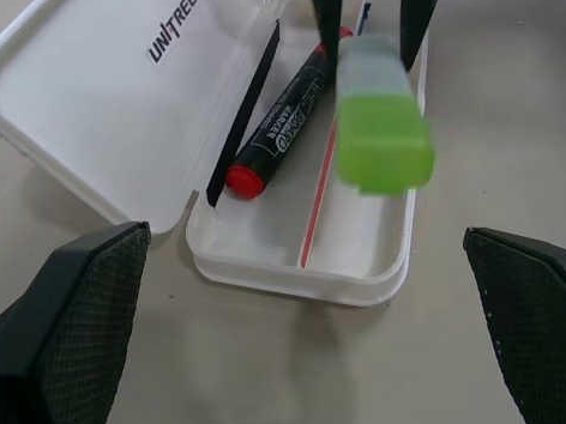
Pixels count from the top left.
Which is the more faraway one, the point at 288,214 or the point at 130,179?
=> the point at 288,214
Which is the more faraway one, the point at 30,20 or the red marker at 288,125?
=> the red marker at 288,125
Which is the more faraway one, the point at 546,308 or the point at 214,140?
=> the point at 214,140
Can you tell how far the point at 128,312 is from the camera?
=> around 9.1 cm
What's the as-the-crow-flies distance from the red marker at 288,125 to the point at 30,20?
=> around 11.1 cm
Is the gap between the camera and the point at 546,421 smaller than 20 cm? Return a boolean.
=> true
